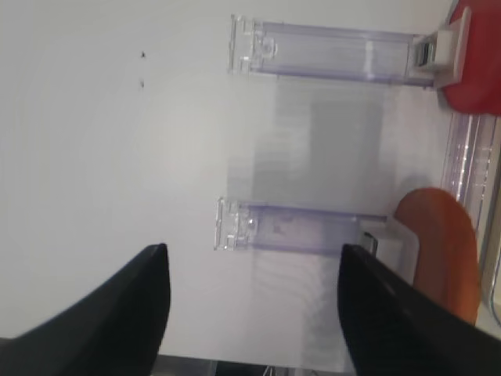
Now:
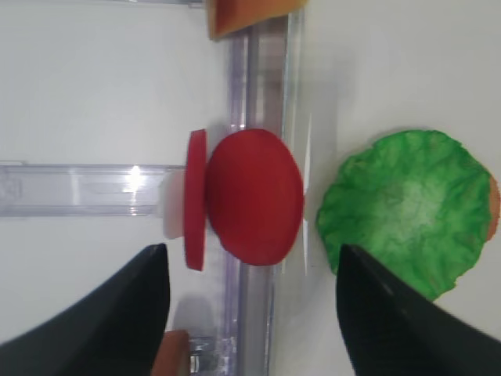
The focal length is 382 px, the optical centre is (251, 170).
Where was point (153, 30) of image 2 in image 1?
out of view
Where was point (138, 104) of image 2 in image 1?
out of view
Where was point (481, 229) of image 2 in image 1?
out of view
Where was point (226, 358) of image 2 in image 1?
hidden
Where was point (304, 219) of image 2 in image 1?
out of view
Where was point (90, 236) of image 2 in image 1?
[330, 100]
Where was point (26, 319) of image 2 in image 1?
[261, 176]
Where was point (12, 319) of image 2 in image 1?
[249, 174]
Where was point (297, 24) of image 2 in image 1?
out of view
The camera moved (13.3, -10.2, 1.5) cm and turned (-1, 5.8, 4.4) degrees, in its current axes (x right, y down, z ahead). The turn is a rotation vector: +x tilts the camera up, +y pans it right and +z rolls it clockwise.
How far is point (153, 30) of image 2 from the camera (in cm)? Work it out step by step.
In image 1: out of view, so can't triangulate
Estimated depth ≈ 24.7 cm
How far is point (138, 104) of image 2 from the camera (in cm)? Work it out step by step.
In image 1: out of view, so can't triangulate
Estimated depth ≈ 25.3 cm
